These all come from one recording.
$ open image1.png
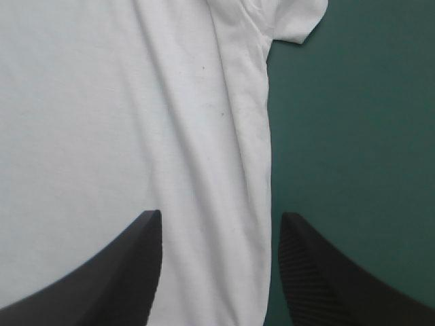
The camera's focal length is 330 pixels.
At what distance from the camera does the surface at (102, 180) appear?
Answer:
The camera's distance to the surface at (102, 180) comes out to 35.0 centimeters.
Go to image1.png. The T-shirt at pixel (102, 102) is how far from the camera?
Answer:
The T-shirt at pixel (102, 102) is at a depth of 35.7 centimeters.
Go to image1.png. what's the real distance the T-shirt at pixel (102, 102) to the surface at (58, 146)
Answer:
The segment joining the T-shirt at pixel (102, 102) and the surface at (58, 146) has a length of 6.8 centimeters.
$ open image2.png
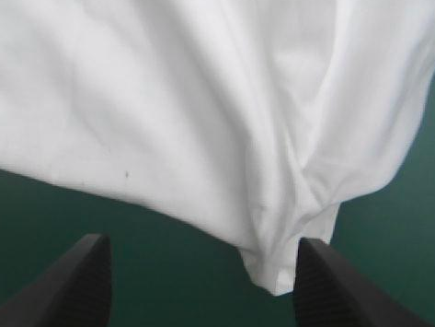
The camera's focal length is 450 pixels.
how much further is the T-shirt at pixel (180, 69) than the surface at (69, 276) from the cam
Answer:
The extra depth of the T-shirt at pixel (180, 69) over the surface at (69, 276) is 11.9 centimeters.
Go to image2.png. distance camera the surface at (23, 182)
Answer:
From the lens, the surface at (23, 182) is about 24.8 centimeters away.
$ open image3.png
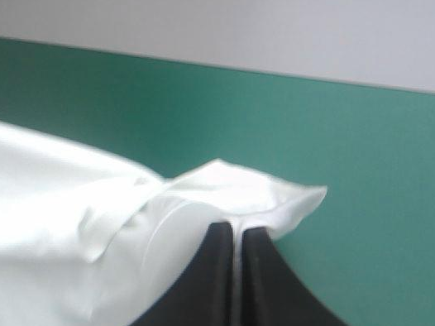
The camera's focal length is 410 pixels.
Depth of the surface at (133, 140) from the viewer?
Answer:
The distance from the camera to the surface at (133, 140) is 54.8 centimeters.
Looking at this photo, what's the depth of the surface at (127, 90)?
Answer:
The surface at (127, 90) has a depth from the camera of 59.0 centimeters.
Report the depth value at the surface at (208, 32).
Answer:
The surface at (208, 32) lies at roughly 63.2 centimeters from the camera.
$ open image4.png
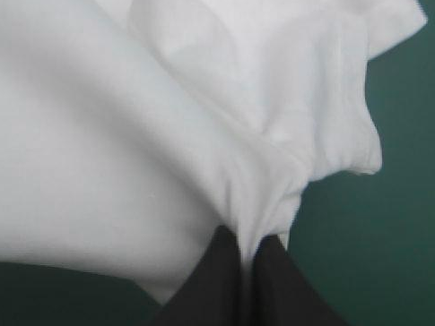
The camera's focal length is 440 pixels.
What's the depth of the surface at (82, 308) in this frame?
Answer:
The surface at (82, 308) appears at a camera distance of 22.7 centimeters.
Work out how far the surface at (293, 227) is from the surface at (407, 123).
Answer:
The surface at (293, 227) and the surface at (407, 123) sit about 7.6 centimeters from each other.
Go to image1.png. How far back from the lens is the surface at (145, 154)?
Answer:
The surface at (145, 154) sits 34.6 centimeters from the camera.
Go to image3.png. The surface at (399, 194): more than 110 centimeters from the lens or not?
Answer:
No.
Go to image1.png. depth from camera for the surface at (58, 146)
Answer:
The camera sees the surface at (58, 146) at a depth of 36.1 centimeters.
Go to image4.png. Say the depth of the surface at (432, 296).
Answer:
The camera is separated from the surface at (432, 296) by 22.0 centimeters.
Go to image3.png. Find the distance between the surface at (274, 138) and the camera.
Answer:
The camera depth at the surface at (274, 138) is 52.8 centimeters.
